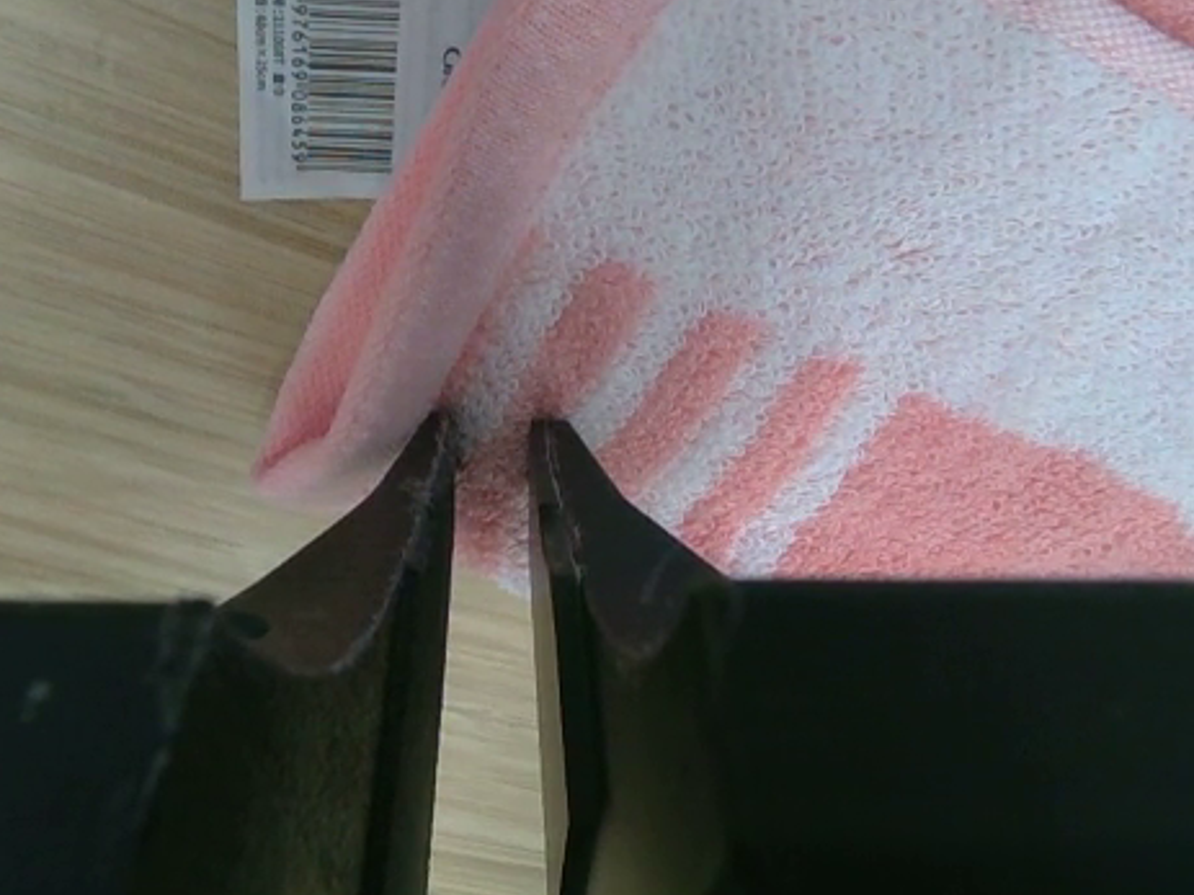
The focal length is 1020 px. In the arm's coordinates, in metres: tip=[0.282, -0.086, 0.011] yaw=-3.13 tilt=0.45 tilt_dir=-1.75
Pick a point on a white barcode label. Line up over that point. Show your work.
White barcode label: at (339, 78)
Spot straight below the gripper: (498, 439)
Offset right in the image ≈ -0.020 m
Offset up in the image ≈ 0.052 m
Image right, in the arm's axes = (cos(yaw), sin(yaw)) = (cos(-3.13), sin(-3.13)) = (-1.000, -0.012)
Image up, in the arm's axes = (-sin(yaw), cos(yaw)) = (0.012, -1.000)
Move = offset right × image right + offset up × image up = -0.020 × (-1.000, -0.012) + 0.052 × (0.012, -1.000) = (0.021, -0.052) m
Target = tip + move = (0.282, -0.086) + (0.021, -0.052) = (0.303, -0.138) m
Distance to move = √(0.021² + (-0.052)²) = 0.056 m
Lined up before the move (within 0.02 m)? 0.056 ≥ 0.02, so no
